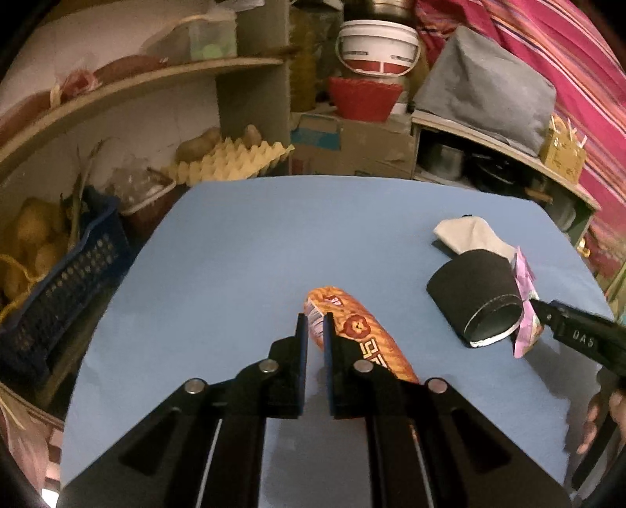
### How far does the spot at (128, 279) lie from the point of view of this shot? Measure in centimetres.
21.9 cm.

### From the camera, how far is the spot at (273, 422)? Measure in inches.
5.1 in.

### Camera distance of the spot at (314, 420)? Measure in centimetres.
13.2 cm.

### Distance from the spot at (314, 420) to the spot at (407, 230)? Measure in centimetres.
22.3 cm.

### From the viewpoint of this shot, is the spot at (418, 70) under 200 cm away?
Yes.

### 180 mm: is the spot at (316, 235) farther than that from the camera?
Yes.

